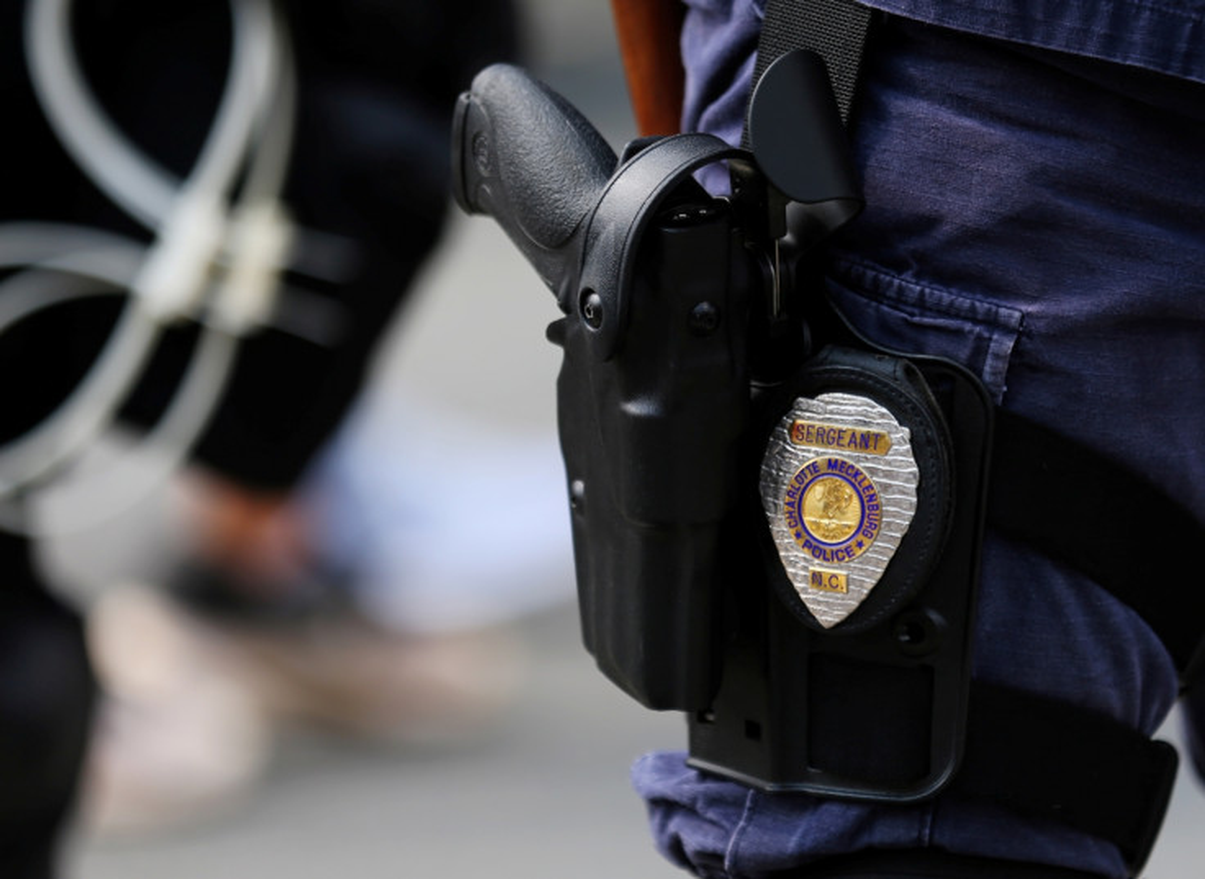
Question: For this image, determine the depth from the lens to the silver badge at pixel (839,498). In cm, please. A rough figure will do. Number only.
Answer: 88

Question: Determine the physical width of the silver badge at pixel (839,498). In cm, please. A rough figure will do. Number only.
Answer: 5

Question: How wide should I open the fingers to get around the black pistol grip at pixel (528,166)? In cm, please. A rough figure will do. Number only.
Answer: 5

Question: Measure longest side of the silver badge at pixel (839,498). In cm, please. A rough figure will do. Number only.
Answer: 7

